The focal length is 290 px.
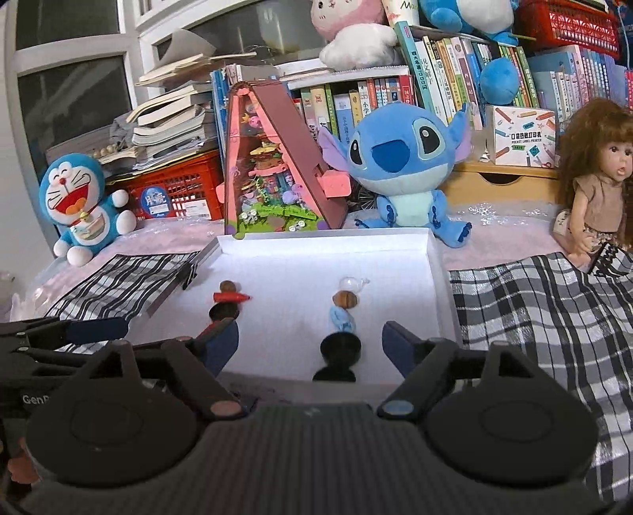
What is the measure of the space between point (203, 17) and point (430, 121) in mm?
691

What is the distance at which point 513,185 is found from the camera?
387 millimetres

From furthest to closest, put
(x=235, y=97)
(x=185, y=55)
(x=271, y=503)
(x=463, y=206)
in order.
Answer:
(x=185, y=55), (x=463, y=206), (x=235, y=97), (x=271, y=503)

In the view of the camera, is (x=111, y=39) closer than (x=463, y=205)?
No

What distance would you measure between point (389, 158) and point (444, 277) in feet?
0.513

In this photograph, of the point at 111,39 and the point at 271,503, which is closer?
the point at 271,503

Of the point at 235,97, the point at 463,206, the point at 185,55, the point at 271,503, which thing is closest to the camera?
the point at 271,503

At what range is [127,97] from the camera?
0.673 meters

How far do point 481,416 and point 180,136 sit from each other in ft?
1.925

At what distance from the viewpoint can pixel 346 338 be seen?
24.3cm

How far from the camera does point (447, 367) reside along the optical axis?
72 millimetres

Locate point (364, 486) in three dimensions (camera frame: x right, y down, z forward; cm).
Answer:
(0.8, 3.7, 3.5)

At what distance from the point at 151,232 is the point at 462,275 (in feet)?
1.907

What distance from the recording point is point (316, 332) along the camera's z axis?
0.878 ft

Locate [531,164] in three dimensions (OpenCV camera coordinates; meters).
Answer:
(0.356, -0.144, 0.369)

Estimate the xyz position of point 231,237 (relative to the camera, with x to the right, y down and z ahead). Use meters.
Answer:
(-0.118, -0.022, 0.418)

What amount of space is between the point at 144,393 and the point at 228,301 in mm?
272

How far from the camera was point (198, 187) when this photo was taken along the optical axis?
54.8 centimetres

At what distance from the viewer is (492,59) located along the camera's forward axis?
1.165 ft

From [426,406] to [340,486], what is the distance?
0.031 metres

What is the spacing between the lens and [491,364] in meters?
0.069

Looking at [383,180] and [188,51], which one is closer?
[383,180]

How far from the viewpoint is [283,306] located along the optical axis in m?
0.307
